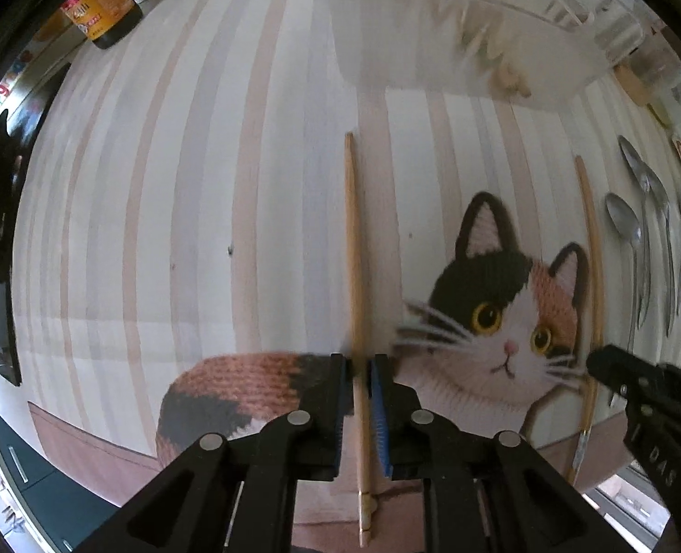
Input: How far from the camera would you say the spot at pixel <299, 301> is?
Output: It's about 0.134 meters away.
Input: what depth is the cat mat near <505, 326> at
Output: Roughly 0.130 meters from the viewpoint.
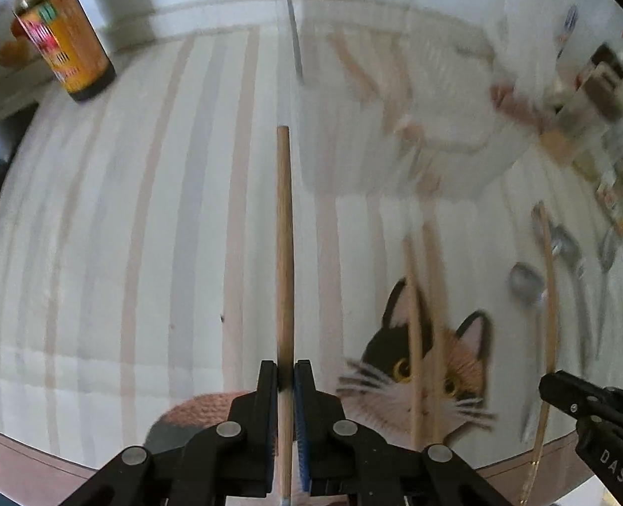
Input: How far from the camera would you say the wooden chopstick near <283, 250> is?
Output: It's about 0.130 meters away.
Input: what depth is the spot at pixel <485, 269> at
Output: Roughly 0.225 meters from the viewpoint.
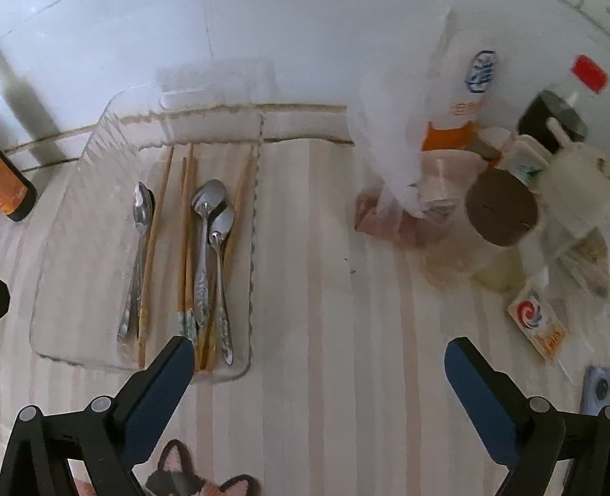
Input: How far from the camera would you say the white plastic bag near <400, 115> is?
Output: It's about 0.200 meters away.
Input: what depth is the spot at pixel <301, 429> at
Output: Roughly 0.220 meters from the viewpoint.
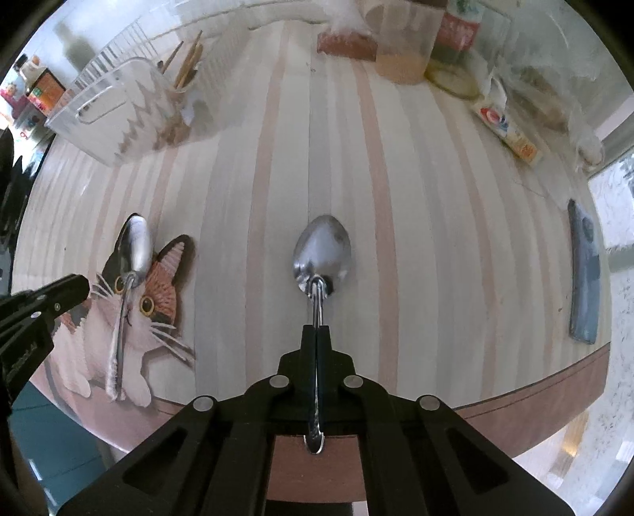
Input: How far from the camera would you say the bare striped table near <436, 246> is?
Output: It's about 0.146 meters away.
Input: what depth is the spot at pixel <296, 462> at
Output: Roughly 0.127 meters from the viewpoint.
